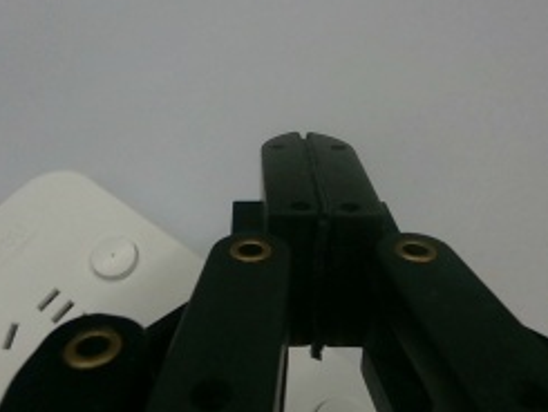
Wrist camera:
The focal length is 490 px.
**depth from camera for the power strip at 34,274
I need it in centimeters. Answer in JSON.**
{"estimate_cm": 15.1}

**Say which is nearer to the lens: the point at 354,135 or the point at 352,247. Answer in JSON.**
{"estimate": "point at 352,247"}

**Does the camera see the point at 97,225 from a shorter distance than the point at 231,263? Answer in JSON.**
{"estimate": false}

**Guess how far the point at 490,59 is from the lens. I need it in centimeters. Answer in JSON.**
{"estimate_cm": 25.4}

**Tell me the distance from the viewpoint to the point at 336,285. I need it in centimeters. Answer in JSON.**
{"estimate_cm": 8.5}

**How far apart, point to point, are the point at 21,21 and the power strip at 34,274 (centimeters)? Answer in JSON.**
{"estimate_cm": 17.5}

